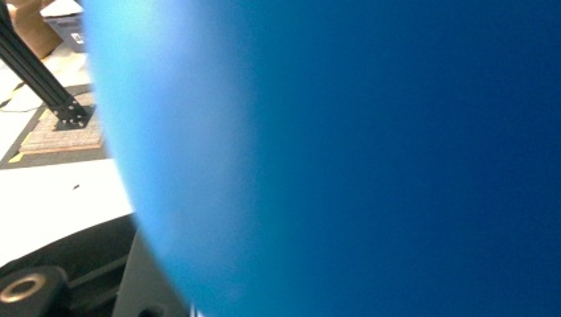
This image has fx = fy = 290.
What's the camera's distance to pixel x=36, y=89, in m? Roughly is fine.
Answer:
It's about 1.3m away.
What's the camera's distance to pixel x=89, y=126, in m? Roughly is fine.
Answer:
It's about 1.4m away.
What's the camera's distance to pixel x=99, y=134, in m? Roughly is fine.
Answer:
It's about 1.4m away.
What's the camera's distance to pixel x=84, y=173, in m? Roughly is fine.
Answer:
It's about 1.2m away.
